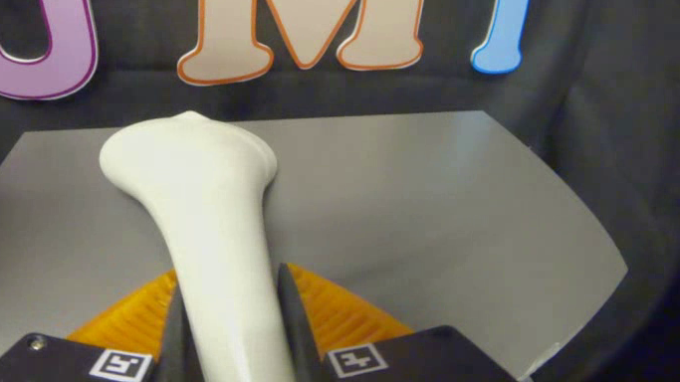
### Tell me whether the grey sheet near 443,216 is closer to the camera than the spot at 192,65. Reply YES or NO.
YES.

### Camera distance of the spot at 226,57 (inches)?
13.4 inches.

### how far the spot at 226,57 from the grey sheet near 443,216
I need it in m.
0.311 metres.

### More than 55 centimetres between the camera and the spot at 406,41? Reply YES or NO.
NO.

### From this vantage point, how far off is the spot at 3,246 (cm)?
11.9 centimetres.

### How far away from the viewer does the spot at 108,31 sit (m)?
0.257 metres.

